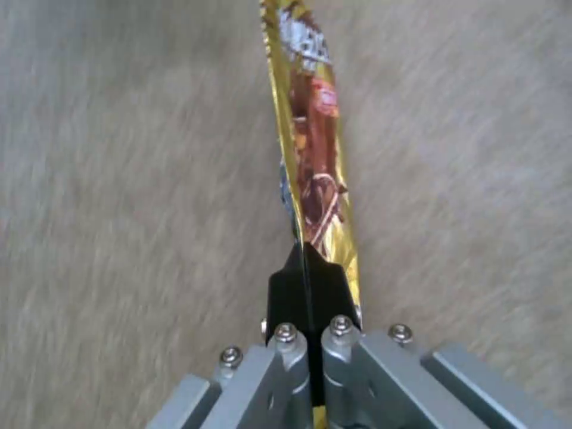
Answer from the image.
Q: What's the spatial distance between the carpet @ (x=447, y=179) and the spot at (x=236, y=162)? A rough figure will do.
A: about 17 cm
Q: What's the spatial distance between the spot at (x=345, y=249) and the spot at (x=529, y=328)? A rough figure will do.
A: about 15 cm
Q: What's the spatial distance between the spot at (x=538, y=21) and the spot at (x=134, y=74)? A rough figure will do.
A: about 43 cm
Q: What's the spatial distance between the spot at (x=397, y=33) and the spot at (x=99, y=203)? A rough figure will do.
A: about 30 cm
Q: distance from camera to the spot at (x=538, y=21)? A rough figure will do.
A: about 33 cm
Q: I want to know how far the carpet @ (x=447, y=179) is from the camera. A rough figure will do.
A: about 23 cm
Q: How far is the spot at (x=529, y=328) from me, looking through this camera? A rough figure will do.
A: about 19 cm
